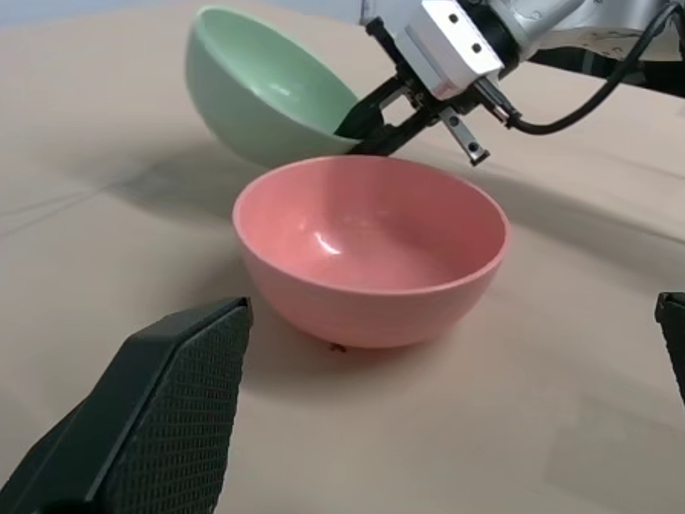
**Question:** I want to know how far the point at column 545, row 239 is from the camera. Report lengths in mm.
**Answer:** ~402 millimetres.

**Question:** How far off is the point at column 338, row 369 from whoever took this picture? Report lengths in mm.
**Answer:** ~284 millimetres.

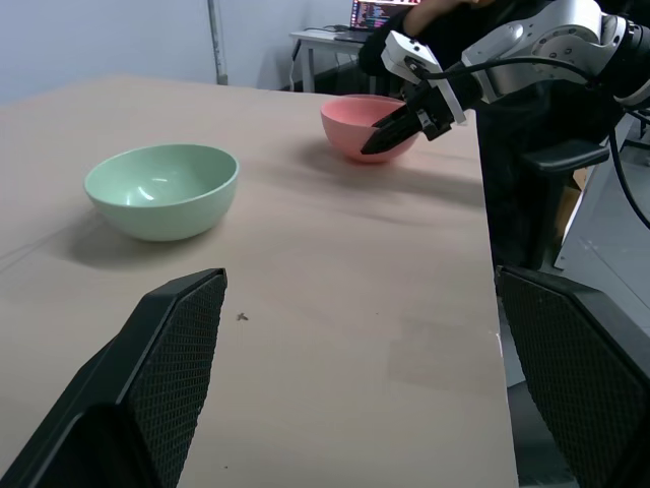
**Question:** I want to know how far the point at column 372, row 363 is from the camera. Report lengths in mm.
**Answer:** ~263 millimetres.

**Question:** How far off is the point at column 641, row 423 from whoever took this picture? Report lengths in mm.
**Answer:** ~58 millimetres.

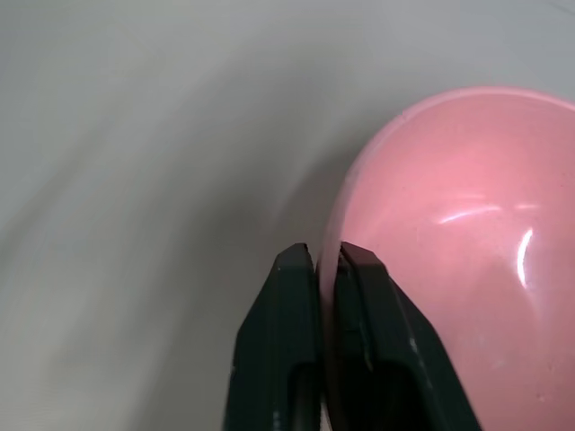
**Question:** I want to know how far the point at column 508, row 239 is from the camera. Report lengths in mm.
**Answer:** ~135 millimetres.

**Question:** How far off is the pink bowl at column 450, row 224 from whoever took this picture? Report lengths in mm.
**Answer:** ~131 millimetres.

